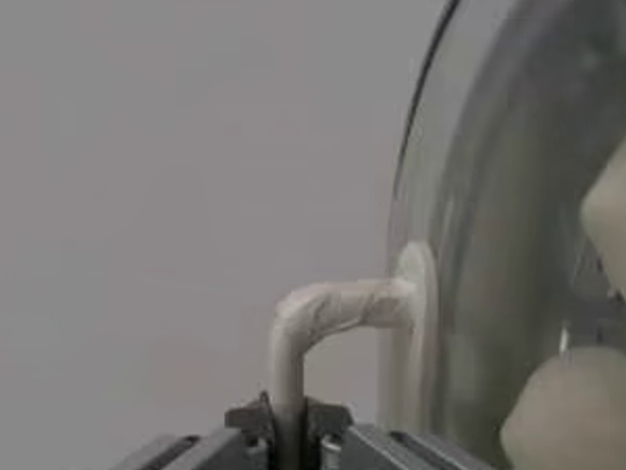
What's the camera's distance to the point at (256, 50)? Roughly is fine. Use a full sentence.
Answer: The estimated depth of the point at (256, 50) from the camera is 0.50 metres.
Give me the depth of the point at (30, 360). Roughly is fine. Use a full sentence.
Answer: The camera is separated from the point at (30, 360) by 0.46 metres.
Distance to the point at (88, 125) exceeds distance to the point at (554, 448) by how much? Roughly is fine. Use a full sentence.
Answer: Behind the point at (554, 448), at a greater camera distance, sits the point at (88, 125), by 0.22 metres.
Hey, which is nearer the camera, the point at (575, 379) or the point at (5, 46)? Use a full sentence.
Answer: The nearer to the camera, of the point at (575, 379) and the point at (5, 46), is the point at (575, 379).
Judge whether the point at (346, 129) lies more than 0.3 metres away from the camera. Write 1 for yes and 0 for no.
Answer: 1
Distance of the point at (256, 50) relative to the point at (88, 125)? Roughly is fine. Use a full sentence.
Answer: Between the point at (88, 125) and the point at (256, 50), the distance is 0.13 metres.
